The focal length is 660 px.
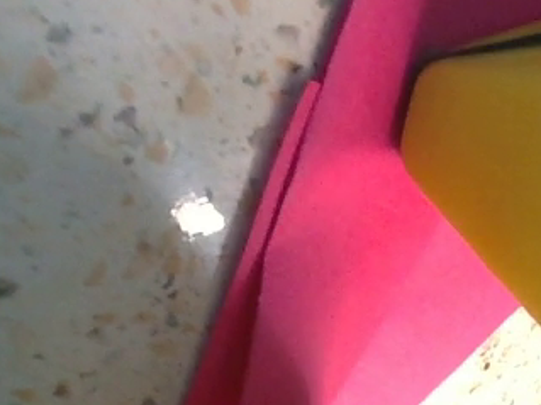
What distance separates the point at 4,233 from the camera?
0.215 ft

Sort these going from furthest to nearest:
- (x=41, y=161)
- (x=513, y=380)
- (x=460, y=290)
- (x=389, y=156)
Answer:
1. (x=513, y=380)
2. (x=460, y=290)
3. (x=389, y=156)
4. (x=41, y=161)

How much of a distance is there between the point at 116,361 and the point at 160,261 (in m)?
0.013

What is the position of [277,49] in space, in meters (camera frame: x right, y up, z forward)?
(0.001, 0.017, 0.076)

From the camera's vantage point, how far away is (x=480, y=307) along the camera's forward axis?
122 millimetres

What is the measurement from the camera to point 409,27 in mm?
85

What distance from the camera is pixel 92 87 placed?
0.065m

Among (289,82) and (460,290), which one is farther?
(460,290)

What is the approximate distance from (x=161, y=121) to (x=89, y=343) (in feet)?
0.087

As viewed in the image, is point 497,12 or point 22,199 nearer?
point 22,199

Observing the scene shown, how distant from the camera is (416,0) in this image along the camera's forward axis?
0.084m

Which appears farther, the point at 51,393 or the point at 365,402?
the point at 365,402

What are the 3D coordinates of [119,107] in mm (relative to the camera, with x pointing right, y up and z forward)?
(-15, 9, 68)

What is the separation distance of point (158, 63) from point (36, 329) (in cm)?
3.1

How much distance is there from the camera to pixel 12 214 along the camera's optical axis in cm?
6.5

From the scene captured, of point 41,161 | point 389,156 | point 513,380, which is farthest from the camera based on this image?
point 513,380

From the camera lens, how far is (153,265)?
3.03 inches

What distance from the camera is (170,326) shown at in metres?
0.081

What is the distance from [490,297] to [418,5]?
6.2 centimetres

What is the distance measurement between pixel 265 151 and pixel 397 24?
0.93 inches

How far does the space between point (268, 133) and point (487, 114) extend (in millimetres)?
26

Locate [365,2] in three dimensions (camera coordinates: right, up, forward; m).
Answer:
(0.011, 0.024, 0.079)

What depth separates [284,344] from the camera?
0.093 metres
